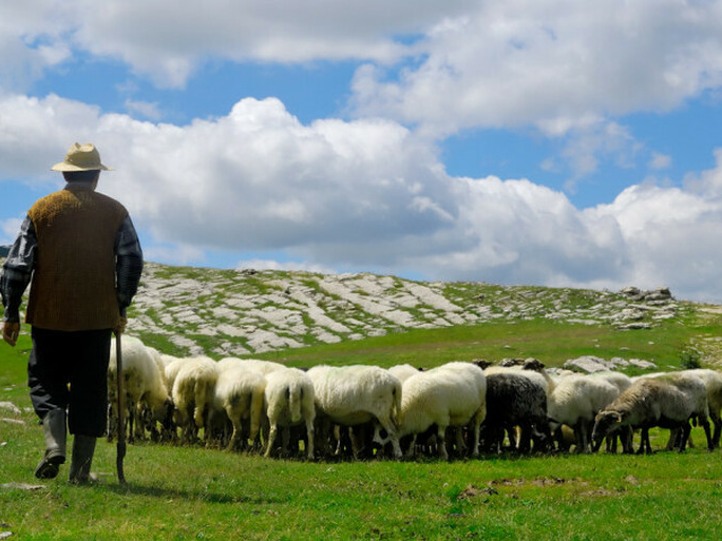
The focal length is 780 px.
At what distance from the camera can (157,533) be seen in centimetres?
847

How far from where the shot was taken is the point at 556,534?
1001cm

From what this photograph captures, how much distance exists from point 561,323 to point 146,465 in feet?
220

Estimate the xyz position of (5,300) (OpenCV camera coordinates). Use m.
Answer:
(-4.66, 0.39, 10.19)

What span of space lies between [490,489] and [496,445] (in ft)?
29.0

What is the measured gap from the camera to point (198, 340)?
71.8m

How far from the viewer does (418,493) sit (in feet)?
45.6

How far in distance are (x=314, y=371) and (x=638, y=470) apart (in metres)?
9.47

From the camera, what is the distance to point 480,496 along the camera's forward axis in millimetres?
13753

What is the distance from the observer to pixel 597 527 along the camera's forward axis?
10500mm

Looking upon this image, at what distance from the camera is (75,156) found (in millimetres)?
11092

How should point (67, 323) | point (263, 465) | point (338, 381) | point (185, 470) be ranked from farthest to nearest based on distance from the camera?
point (338, 381) > point (263, 465) > point (185, 470) > point (67, 323)

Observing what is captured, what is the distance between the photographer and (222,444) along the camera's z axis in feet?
71.7

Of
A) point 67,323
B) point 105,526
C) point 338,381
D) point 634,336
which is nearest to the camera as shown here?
point 105,526

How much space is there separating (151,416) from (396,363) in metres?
32.7

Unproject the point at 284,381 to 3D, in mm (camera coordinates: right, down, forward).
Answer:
(-1987, 2878, 20227)

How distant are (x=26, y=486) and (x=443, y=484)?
310 inches

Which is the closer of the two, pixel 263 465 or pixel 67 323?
pixel 67 323

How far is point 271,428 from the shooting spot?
19989mm

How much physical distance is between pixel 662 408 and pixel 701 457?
2670mm

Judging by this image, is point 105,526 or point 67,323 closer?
point 105,526

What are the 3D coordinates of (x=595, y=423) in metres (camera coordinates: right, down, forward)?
(6.49, 4.23, 21.66)

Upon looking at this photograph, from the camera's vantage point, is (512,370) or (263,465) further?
(512,370)
